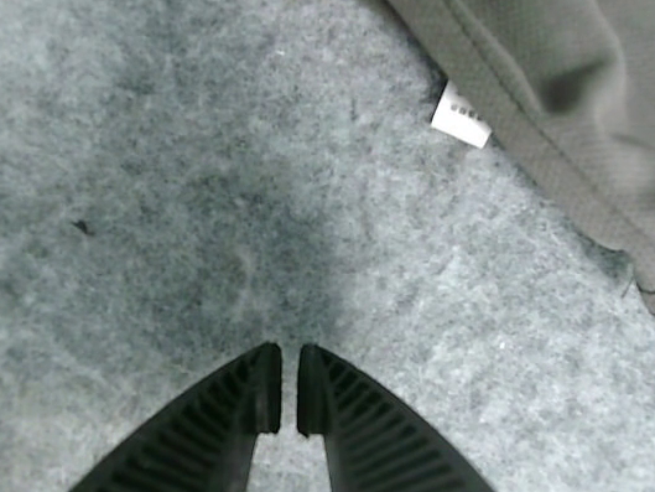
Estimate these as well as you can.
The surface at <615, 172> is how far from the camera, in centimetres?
13.6 cm.
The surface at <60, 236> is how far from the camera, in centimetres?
12.8 cm.
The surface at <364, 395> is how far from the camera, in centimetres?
10.2 cm.
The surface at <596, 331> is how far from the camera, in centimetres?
13.6 cm.
